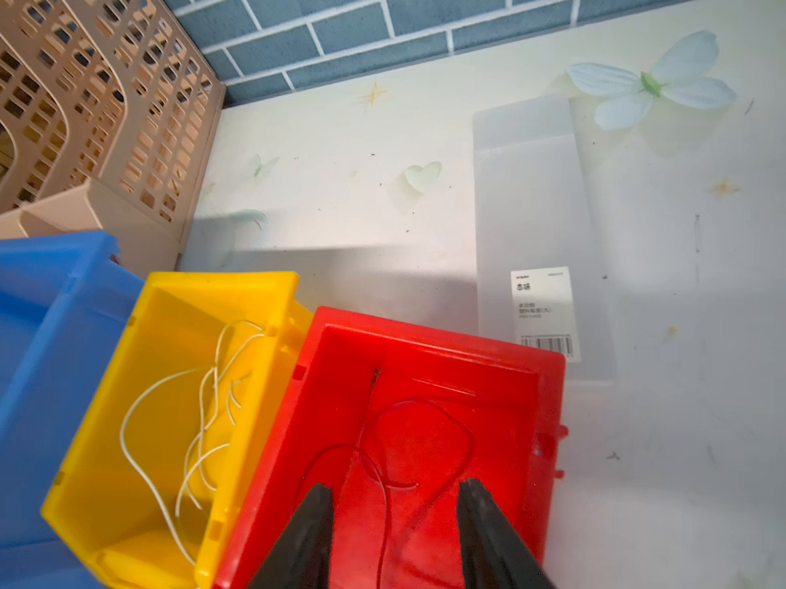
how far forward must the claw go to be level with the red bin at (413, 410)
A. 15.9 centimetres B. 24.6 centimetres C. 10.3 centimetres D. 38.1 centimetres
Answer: C.
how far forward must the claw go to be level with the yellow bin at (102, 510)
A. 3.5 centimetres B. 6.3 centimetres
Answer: B.
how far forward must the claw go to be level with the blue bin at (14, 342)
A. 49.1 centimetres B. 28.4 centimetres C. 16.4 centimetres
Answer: C.
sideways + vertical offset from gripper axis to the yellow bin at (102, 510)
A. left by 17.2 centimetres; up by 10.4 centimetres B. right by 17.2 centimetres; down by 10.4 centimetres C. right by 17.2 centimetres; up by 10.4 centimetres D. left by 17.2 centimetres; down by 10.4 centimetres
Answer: D.
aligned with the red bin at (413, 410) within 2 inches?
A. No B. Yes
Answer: A.
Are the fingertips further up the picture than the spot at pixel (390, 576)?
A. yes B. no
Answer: A.
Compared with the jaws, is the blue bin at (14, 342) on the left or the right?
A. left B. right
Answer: A.
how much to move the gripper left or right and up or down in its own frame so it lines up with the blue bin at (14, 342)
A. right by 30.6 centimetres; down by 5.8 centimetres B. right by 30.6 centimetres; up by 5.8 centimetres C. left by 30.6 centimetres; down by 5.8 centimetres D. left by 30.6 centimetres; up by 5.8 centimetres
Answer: C.
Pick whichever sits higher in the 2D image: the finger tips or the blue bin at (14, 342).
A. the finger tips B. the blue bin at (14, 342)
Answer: B.
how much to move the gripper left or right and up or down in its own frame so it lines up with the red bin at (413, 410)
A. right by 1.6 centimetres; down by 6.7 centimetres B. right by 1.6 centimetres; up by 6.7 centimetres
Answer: A.
